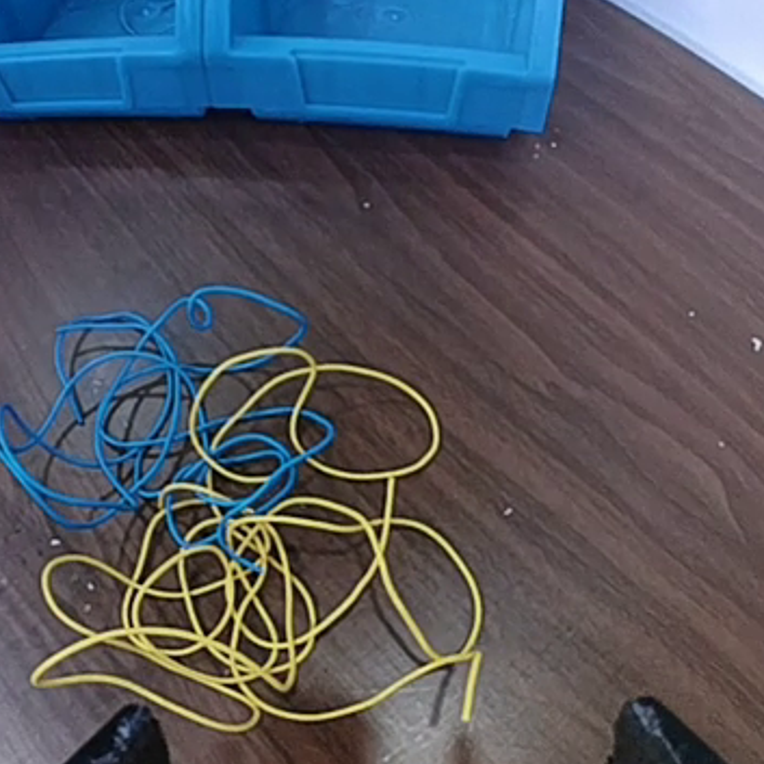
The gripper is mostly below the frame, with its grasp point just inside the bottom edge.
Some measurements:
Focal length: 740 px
[request] how far left right up down to get on the three-compartment bin at pixel x=111, y=68
Report lengths in cm.
[reply] 12.5 centimeters left and 8.5 centimeters up
[request] depth of the three-compartment bin at pixel x=111, y=68
Report lengths in cm.
[reply] approximately 30.4 centimeters
